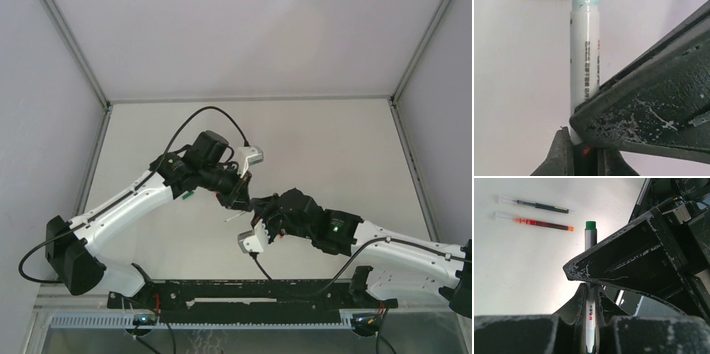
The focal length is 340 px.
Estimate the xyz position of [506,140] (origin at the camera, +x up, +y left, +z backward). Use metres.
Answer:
(-0.062, 0.101, -0.396)

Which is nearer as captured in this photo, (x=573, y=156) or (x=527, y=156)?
(x=573, y=156)

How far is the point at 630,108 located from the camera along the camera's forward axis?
0.365 feet

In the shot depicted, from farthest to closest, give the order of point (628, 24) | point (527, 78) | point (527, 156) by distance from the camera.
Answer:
1. point (628, 24)
2. point (527, 156)
3. point (527, 78)

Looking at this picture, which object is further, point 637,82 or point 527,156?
point 527,156

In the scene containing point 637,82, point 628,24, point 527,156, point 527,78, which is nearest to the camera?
point 637,82

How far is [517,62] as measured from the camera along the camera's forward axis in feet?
1.25

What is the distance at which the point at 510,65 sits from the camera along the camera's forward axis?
373 mm

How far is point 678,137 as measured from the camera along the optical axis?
112mm

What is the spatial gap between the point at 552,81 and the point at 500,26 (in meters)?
0.12

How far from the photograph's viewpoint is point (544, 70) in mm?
427

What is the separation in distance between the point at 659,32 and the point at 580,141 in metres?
0.65

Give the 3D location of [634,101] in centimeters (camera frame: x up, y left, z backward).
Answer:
(-0.5, -1.4, -11.0)

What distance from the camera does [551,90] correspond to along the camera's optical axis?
0.45 metres

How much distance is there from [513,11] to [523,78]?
80 mm

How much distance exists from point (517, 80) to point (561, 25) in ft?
0.32

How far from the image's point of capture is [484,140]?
1.205ft

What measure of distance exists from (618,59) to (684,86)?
19.68 inches

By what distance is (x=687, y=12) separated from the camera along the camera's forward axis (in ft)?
2.50

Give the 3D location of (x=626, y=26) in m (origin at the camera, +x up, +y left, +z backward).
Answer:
(0.106, -0.059, -0.597)

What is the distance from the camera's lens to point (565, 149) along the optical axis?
114 millimetres

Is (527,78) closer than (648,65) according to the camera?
No
